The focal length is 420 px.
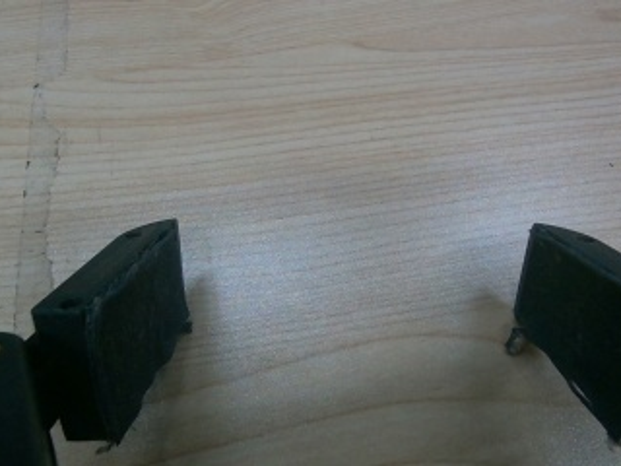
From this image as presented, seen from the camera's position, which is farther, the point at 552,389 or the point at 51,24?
the point at 51,24

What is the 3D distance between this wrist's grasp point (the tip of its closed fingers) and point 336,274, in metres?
0.009

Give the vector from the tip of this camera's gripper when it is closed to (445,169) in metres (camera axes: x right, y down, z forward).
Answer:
(0.028, -0.025, 0.008)

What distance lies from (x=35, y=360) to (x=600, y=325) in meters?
0.09

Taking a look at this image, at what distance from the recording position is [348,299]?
0.338 feet

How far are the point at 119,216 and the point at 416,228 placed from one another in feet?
0.26

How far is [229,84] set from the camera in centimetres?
13.4

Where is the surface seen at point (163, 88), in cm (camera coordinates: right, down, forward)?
(-4.7, -4.6, 13.4)

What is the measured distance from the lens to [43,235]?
110 millimetres

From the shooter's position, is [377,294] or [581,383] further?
[377,294]

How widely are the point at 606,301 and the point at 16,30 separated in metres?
0.19

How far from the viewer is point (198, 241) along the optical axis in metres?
0.11

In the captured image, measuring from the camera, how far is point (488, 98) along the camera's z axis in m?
0.13

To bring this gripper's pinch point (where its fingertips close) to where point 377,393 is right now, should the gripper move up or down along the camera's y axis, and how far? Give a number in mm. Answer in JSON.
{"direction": "down", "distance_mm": 29}

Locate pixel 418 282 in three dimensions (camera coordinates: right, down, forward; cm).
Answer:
(2.7, 1.2, 10.5)

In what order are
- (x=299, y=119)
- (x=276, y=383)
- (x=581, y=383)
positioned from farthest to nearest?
(x=299, y=119)
(x=276, y=383)
(x=581, y=383)

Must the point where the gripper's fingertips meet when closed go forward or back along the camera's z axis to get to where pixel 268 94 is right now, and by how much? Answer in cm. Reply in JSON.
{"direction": "forward", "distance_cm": 2.0}

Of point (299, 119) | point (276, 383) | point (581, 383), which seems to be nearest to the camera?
point (581, 383)

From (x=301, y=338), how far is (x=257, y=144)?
0.191 ft

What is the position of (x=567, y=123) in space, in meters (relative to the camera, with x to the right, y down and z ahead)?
(0.079, -0.034, 0.128)

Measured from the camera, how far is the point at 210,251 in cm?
10.9

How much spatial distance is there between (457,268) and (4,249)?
0.12 metres

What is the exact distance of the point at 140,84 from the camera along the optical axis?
5.30 inches

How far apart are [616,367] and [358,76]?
10.6 cm

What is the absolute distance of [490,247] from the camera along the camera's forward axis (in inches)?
4.30

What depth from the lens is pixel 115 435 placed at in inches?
2.53
